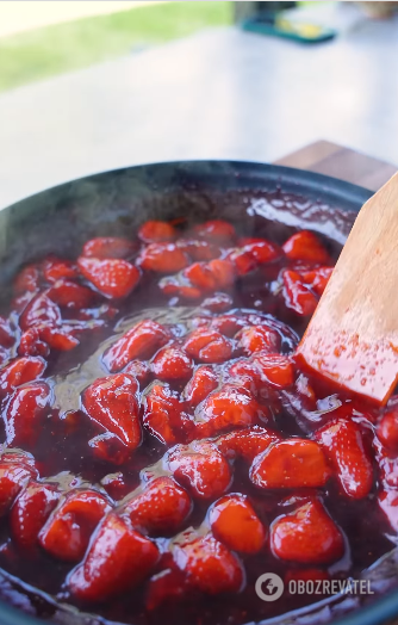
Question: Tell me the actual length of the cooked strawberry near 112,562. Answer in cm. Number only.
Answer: 3.0

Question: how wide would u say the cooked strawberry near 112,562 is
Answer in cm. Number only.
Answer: 2.1

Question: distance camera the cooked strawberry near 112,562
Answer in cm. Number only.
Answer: 29.5

